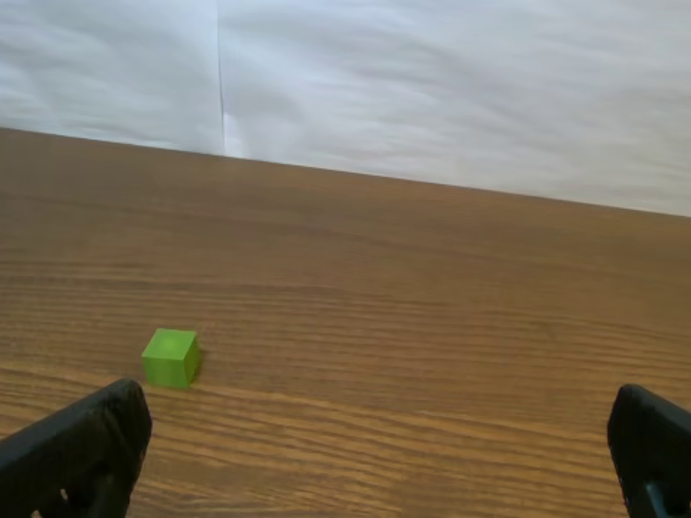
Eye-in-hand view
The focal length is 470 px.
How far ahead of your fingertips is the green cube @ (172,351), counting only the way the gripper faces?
around 0.164 m
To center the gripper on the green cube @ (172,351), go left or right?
left
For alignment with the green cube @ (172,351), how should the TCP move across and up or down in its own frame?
left by 0.135 m, then down by 0.119 m
